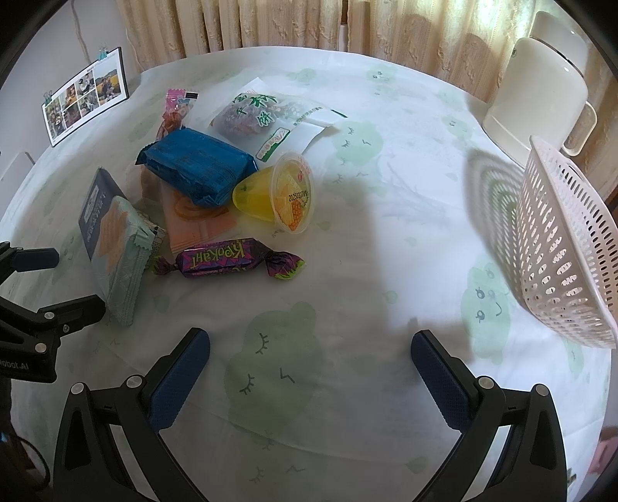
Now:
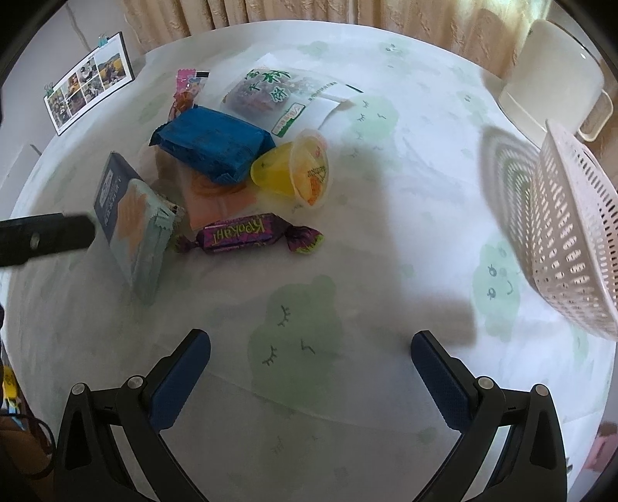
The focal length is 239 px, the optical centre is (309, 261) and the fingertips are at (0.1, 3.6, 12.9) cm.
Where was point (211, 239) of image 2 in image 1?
[190, 262]
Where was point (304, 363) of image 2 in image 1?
[284, 393]
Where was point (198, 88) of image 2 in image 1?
[187, 109]
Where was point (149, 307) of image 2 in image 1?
[126, 327]
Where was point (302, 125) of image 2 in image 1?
[285, 149]
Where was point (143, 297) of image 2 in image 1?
[121, 317]
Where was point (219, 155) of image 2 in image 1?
[202, 177]
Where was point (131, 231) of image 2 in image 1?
[111, 248]
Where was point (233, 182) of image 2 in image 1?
[215, 205]
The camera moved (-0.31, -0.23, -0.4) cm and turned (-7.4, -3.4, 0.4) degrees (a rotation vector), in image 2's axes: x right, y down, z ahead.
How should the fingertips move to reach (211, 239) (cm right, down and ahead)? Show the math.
In image 1: (190, 262)
Lens distortion: small
Without the rotation = (190, 262) rotated by (7.4, 3.4, -0.4) degrees = (206, 232)
Disparity in y = 232 - 239 = -7 px, too small to triangulate
Depth ~ 12.6 cm
Right of the camera ~ -5.5 cm
Down from the camera ~ -1.2 cm
From the fingertips = (right, down, depth) - fingertips = (-5.5, -1.2, 12.6) - (0.1, 3.6, 12.9) = (-5.6, -4.8, -0.3) cm
Would the fingertips close on that exact spot? no
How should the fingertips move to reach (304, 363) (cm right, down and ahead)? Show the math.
In image 1: (284, 393)
Lens distortion: too large to triangulate
Depth ~ 11.1 cm
Right of the camera ~ -0.2 cm
Down from the camera ~ 5.1 cm
From the fingertips = (right, down, depth) - fingertips = (-0.2, 5.1, 11.1) - (0.1, 3.6, 12.9) = (-0.3, 1.5, -1.8) cm
Would the fingertips close on that exact spot? yes
